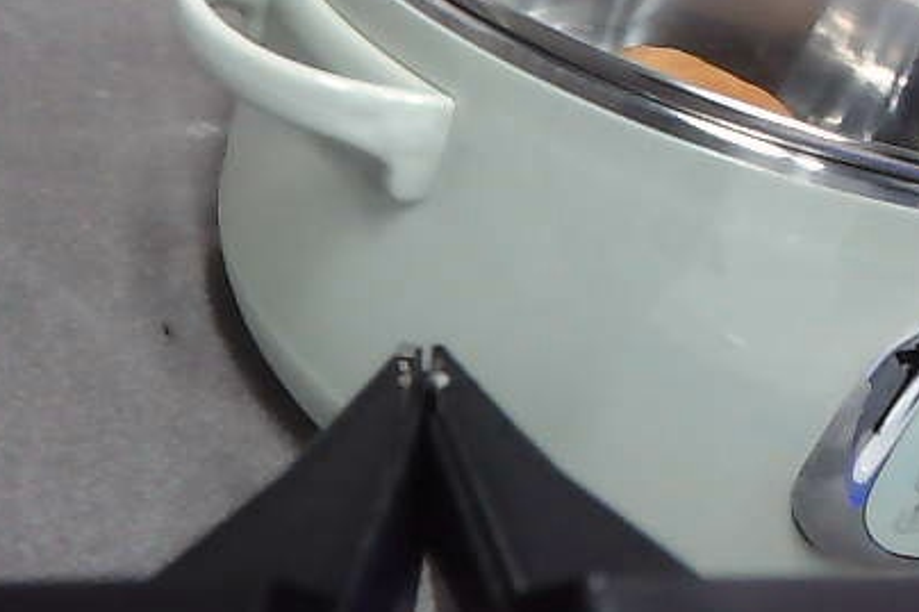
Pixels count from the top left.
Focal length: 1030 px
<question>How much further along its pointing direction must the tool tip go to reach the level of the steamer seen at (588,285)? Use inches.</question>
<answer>about 2.6 in</answer>
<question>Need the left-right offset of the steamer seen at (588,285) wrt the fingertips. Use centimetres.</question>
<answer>right by 3.2 cm</answer>
